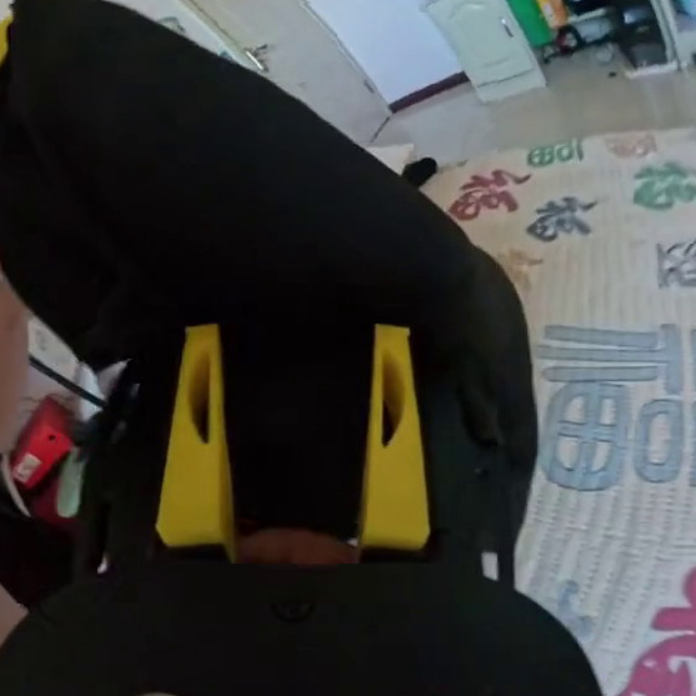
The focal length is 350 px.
Q1. Give me the direct distance from point (261,54) to point (564,90). Answer in m.
A1. 1.74

Q2. Out of point (556,298) and point (460,114), which is closer in?
A2. point (556,298)

Q3. Tell me the distance between point (460,114) and point (570,318). Answer in m.
A3. 2.08

